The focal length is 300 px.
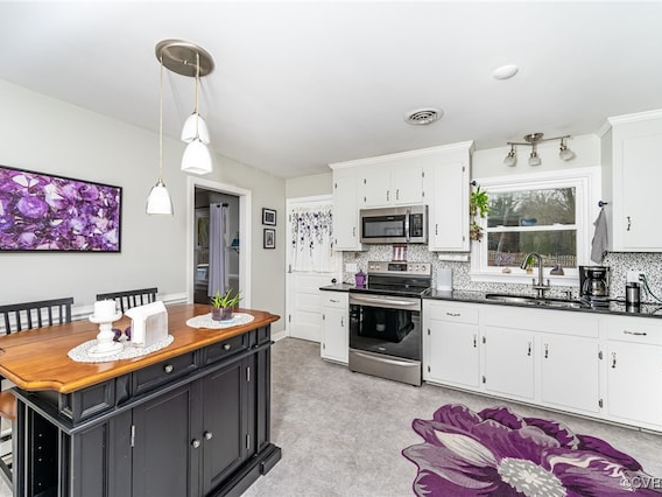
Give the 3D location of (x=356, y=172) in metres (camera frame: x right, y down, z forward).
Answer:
(0.31, -0.98, 3.87)

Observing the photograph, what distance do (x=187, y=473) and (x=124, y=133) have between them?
2721 mm

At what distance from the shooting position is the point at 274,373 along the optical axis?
131 inches

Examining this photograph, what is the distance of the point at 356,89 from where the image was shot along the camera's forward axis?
217 centimetres

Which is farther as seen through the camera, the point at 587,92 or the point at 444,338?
the point at 444,338

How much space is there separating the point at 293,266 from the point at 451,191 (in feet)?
8.30

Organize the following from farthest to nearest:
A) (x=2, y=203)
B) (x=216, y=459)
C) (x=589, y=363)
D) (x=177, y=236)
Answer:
1. (x=177, y=236)
2. (x=589, y=363)
3. (x=2, y=203)
4. (x=216, y=459)

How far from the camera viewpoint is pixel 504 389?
9.19 ft

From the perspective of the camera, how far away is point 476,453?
2.08 m

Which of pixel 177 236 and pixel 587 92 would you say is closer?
pixel 587 92

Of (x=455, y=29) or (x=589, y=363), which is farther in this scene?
(x=589, y=363)

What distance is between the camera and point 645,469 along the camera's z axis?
78.1 inches

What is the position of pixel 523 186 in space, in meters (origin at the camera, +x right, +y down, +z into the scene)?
(2.10, -0.68, 3.35)

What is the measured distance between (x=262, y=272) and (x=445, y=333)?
8.29 ft

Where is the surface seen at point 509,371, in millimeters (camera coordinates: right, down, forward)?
(1615, 1115, 2780)

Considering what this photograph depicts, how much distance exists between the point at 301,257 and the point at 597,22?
3787 mm

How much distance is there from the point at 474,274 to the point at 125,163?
378cm

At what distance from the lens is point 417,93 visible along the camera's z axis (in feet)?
7.41

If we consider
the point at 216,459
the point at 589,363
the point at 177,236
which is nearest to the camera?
the point at 216,459

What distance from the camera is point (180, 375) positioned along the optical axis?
4.57ft

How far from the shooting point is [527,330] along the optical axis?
2.72 m

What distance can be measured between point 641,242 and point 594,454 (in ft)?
5.69

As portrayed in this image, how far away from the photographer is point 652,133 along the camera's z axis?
8.39ft
